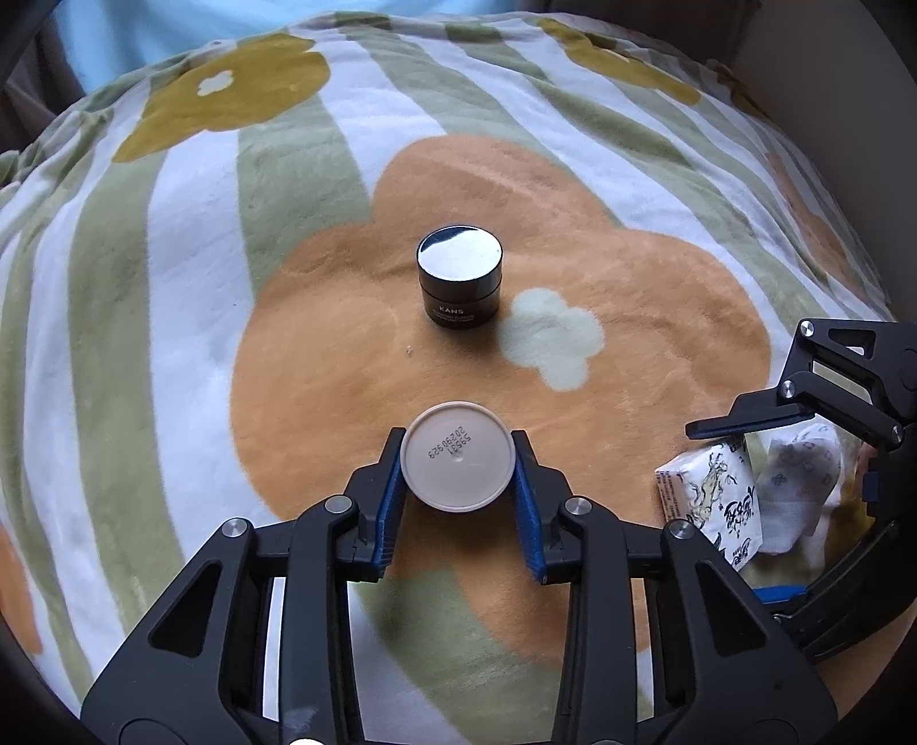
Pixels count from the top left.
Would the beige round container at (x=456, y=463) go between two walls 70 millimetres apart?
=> yes
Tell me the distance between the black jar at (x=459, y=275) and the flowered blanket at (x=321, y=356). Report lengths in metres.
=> 0.065 metres
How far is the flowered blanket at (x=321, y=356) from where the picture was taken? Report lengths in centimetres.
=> 13.8 centimetres
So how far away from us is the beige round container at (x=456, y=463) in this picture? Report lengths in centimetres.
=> 9.9 centimetres
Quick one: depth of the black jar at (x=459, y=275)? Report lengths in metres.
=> 0.131 metres
